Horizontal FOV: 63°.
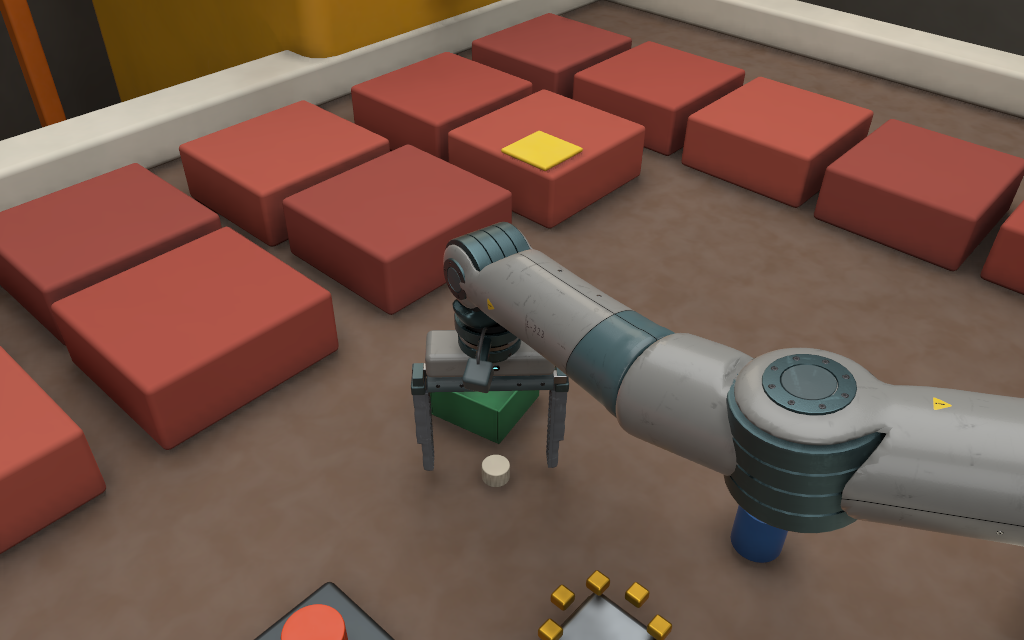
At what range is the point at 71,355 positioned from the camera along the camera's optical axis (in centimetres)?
109.6

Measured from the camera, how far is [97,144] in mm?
1435

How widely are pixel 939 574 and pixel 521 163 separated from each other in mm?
831

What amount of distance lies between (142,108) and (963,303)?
1413 millimetres

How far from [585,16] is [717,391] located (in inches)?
73.18

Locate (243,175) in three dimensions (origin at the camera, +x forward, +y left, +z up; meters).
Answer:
(1.318, 0.420, 0.226)

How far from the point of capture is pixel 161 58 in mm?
2175

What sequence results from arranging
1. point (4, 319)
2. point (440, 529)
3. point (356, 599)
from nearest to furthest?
1. point (356, 599)
2. point (440, 529)
3. point (4, 319)

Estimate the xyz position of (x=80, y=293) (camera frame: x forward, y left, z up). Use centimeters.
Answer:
(107.2, 54.8, 3.4)

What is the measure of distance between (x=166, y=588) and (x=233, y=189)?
0.68 m

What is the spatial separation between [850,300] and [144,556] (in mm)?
998

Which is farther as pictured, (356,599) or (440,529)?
(440,529)

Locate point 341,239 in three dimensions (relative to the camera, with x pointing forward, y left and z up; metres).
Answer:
(1.194, 0.241, 0.114)

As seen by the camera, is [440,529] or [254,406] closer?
[440,529]

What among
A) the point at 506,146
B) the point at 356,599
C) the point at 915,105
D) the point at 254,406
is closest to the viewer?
the point at 356,599

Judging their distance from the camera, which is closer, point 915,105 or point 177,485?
point 177,485

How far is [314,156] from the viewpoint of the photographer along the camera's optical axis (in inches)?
53.99

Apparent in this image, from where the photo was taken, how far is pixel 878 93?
185.2cm

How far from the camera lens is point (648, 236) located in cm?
138.1

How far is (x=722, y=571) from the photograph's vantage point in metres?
0.88

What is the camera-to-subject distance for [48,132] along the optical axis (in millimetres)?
1448

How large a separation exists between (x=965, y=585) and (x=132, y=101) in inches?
59.44

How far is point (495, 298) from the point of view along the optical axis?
73.0 cm
